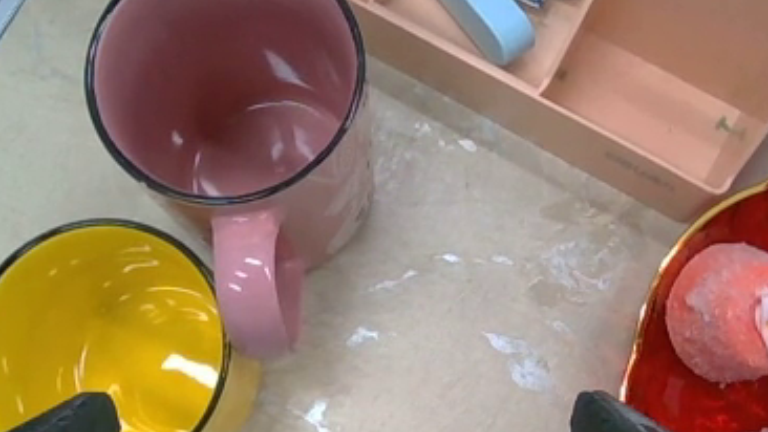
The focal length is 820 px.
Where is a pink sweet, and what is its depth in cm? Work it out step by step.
Pixel: (722, 282)
Opposite edges: (711, 381), (753, 247)
Size in the image = √((753 − 711)² + (381 − 247)²) = 140 px
True size ≈ 5.6 cm
Distance from the camera = focal length × true size ÷ size in the image = 820 × 5.6 ÷ 140 = 32.8 cm
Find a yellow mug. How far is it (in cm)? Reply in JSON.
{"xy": [103, 307], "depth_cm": 33.4}
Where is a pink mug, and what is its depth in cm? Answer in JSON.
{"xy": [223, 57], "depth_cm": 30.7}
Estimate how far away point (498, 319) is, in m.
0.353
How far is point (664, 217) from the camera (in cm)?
36.1
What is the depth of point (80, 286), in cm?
30.9
